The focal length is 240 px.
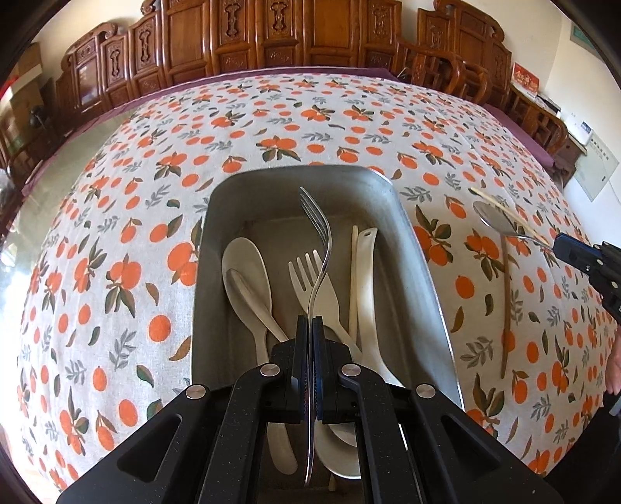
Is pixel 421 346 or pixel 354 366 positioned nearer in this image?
pixel 354 366

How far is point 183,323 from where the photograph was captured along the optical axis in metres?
0.152

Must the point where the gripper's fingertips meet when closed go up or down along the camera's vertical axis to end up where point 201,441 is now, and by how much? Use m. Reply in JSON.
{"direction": "down", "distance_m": 0.017}

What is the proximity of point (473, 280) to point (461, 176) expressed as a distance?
0.523 ft

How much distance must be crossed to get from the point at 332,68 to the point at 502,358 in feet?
3.817

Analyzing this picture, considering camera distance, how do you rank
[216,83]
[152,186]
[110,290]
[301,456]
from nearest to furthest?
[301,456] → [110,290] → [152,186] → [216,83]

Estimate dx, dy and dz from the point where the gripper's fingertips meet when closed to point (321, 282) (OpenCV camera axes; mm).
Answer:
(8, -22, 26)

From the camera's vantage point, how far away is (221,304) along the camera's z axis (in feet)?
0.465

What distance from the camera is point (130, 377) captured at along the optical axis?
12.6cm

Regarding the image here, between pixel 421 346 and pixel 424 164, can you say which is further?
pixel 424 164

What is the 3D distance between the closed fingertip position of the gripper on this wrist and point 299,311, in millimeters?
29

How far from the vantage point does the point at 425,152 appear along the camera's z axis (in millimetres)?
271

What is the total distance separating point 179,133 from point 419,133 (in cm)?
36.9

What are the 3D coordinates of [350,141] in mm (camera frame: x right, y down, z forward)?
(51, -155, 270)

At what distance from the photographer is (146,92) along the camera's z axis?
0.790 meters

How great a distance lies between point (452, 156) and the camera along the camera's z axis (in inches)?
10.85

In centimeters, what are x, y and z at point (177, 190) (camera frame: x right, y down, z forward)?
(-14.4, -7.9, 22.1)

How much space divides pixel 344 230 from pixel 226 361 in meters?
0.132

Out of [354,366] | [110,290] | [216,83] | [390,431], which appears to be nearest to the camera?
[390,431]

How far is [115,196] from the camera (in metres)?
0.221

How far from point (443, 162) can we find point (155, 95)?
1.234m

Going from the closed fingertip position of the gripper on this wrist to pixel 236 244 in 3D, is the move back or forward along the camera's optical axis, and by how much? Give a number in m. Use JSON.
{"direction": "forward", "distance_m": 0.027}

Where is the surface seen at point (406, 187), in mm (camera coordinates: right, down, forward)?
(102, -81, 229)

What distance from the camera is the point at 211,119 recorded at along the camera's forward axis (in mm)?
307

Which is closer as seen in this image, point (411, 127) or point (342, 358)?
point (342, 358)

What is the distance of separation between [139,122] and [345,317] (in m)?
0.537

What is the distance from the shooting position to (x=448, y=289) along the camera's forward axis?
0.562 ft
